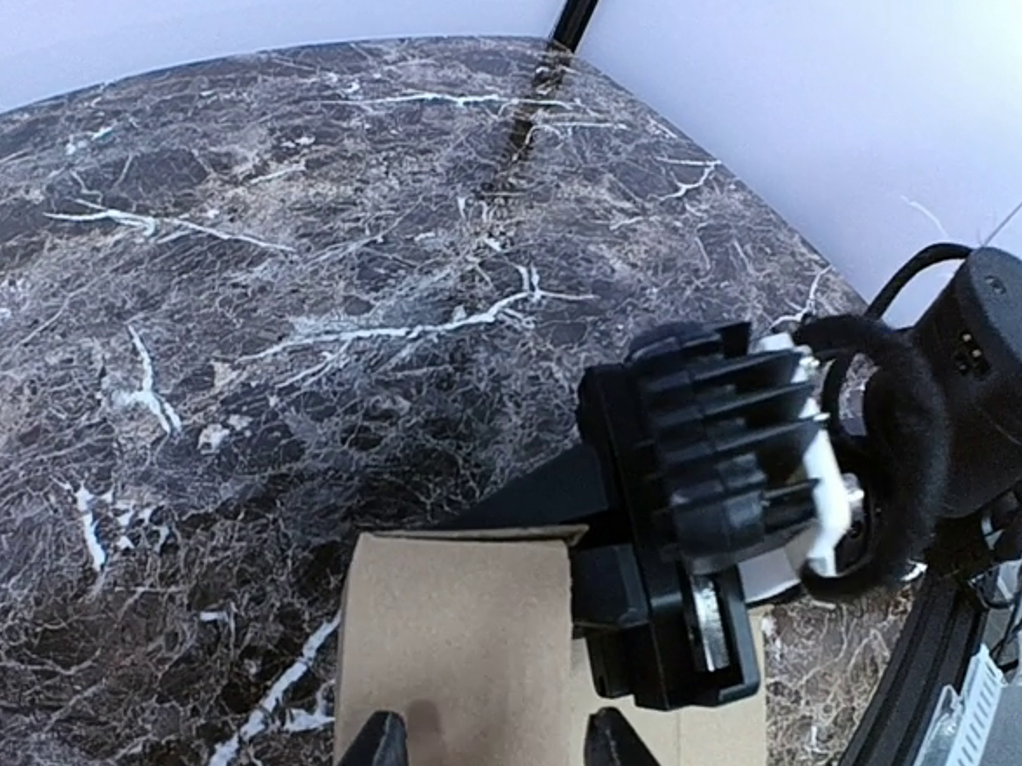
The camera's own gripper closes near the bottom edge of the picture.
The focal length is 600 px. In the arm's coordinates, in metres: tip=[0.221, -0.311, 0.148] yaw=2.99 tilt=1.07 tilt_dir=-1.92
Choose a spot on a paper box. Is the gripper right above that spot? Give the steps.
Paper box: pixel (462, 645)
Where the gripper would land: (470, 745)
Error right in the picture ≈ -0.002 m
Error up in the picture ≈ 0.022 m
Picture right, in the arm's axes = (cos(yaw), sin(yaw)) = (cos(2.99), sin(2.99)) = (-0.989, 0.151)
Picture up, in the arm's axes = (-sin(yaw), cos(yaw)) = (-0.151, -0.989)
Move = error right * picture right + error up * picture up = -0.002 * (-0.989, 0.151) + 0.022 * (-0.151, -0.989) = (-0.001, -0.022) m
New position = tip + move = (0.221, -0.311) + (-0.001, -0.022) = (0.220, -0.333) m
Distance to move = sqrt((-0.001)^2 + (-0.022)^2) = 0.022 m
Lined up (within 0.02 m)? 0.022 >= 0.02, so no
